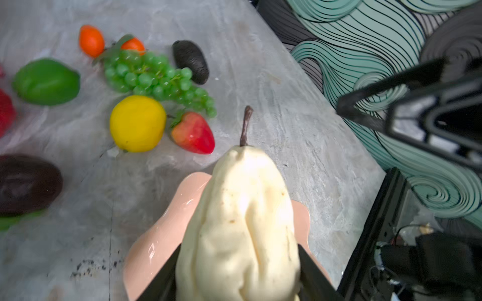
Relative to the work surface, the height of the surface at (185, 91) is 0.036 m.
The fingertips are 0.178 m off the work surface.
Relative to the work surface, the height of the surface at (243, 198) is 0.211 m.
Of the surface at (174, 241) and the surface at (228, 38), the surface at (228, 38) is lower.
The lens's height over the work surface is 0.277 m.
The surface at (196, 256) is 0.201 m above the work surface.
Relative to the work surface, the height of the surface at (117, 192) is 0.000 m.
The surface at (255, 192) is 0.211 m above the work surface.
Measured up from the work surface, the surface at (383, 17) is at 0.182 m.
